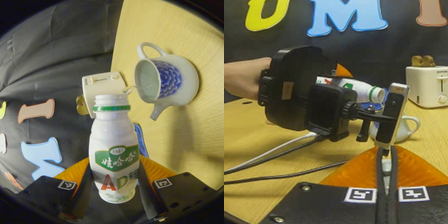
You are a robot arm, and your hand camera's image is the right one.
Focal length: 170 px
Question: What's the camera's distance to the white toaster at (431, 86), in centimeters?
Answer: Somewhere near 47.2 centimeters.

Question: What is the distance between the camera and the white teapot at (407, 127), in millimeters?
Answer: Depth: 330 millimeters.

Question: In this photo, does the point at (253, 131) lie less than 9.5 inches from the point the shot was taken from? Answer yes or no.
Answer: No.

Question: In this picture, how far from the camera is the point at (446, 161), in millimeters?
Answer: Roughly 213 millimeters.

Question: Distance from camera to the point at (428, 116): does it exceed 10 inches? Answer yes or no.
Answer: Yes.

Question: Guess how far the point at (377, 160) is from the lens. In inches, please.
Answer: 4.6 inches from the camera.

